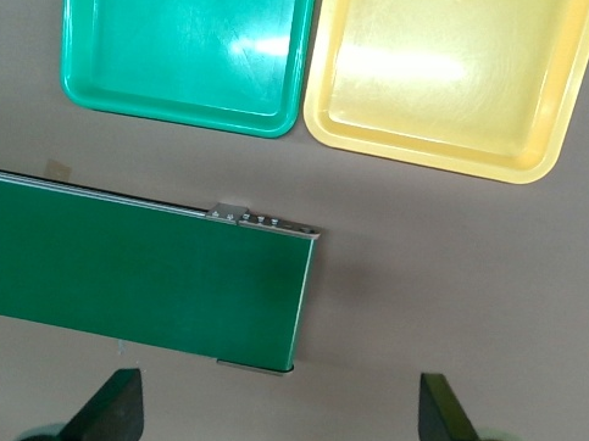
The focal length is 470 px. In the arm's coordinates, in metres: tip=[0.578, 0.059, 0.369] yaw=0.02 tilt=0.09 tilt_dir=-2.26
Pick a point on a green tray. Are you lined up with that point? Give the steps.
Green tray: pixel (187, 18)
Spot straight below the gripper: (323, 204)
Error right in the image ≈ -0.141 m
Error up in the image ≈ 0.200 m
Image right, in the arm's axes = (cos(yaw), sin(yaw)) = (cos(0.02), sin(0.02)) = (1.000, 0.020)
Image up, in the arm's axes = (-sin(yaw), cos(yaw)) = (-0.020, 1.000)
Move = error right × image right + error up × image up = -0.141 × (1.000, 0.020) + 0.200 × (-0.020, 1.000) = (-0.145, 0.197) m
New position = tip + move = (0.578, 0.059) + (-0.145, 0.197) = (0.433, 0.256) m
Distance to move = √((-0.145)² + 0.197²) = 0.245 m
Lined up (within 0.02 m)? 0.245 ≥ 0.02, so no
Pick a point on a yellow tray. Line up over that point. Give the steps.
Yellow tray: pixel (457, 22)
Spot straight below the gripper: (323, 204)
Error right in the image ≈ 0.140 m
Error up in the image ≈ 0.188 m
Image right, in the arm's axes = (cos(yaw), sin(yaw)) = (cos(0.02), sin(0.02)) = (1.000, 0.020)
Image up, in the arm's axes = (-sin(yaw), cos(yaw)) = (-0.020, 1.000)
Move = error right × image right + error up × image up = 0.140 × (1.000, 0.020) + 0.188 × (-0.020, 1.000) = (0.136, 0.191) m
New position = tip + move = (0.578, 0.059) + (0.136, 0.191) = (0.714, 0.250) m
Distance to move = √(0.136² + 0.191²) = 0.234 m
Lined up to begin with (within 0.02 m)? 0.234 ≥ 0.02, so no
